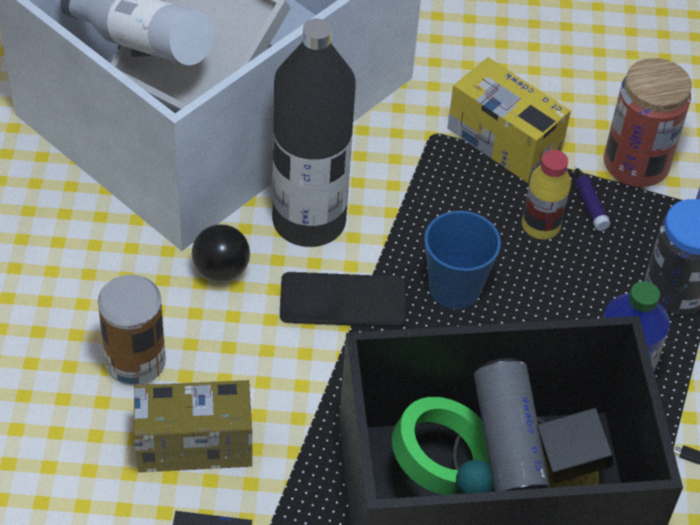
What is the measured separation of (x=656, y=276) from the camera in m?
1.87

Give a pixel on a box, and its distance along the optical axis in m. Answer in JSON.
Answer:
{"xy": [507, 117], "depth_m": 1.968}

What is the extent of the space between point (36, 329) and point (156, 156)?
236 millimetres

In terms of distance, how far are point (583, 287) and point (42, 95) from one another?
2.203 feet

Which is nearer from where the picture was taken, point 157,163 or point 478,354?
point 478,354

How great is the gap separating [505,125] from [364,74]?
0.18 m

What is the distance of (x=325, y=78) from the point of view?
5.710 feet

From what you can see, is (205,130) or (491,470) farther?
(205,130)

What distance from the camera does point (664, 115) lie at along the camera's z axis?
191.1 centimetres

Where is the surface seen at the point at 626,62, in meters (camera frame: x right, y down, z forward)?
(0.359, -0.259, 2.146)

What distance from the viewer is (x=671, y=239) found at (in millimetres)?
1817

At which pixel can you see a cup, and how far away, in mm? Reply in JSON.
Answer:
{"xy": [462, 250], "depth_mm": 1902}

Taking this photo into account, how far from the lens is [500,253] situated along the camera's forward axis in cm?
194.3

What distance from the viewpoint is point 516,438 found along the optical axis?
1.60m

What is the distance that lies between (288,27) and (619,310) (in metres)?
0.65

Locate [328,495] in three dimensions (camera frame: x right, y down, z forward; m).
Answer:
(-0.022, 0.244, 1.735)

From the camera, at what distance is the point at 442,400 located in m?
1.72

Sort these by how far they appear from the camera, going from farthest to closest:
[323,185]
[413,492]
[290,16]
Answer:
1. [290,16]
2. [323,185]
3. [413,492]

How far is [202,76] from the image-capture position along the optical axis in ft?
6.23
